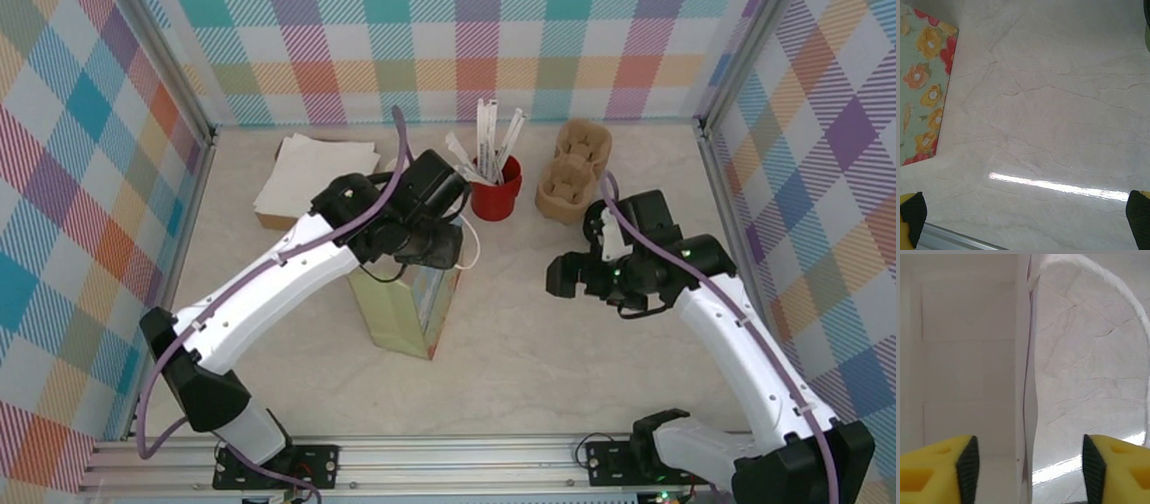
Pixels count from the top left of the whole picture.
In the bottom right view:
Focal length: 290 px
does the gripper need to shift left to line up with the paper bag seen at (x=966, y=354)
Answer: Yep.
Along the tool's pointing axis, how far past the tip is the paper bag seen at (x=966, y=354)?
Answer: 0.231 metres.
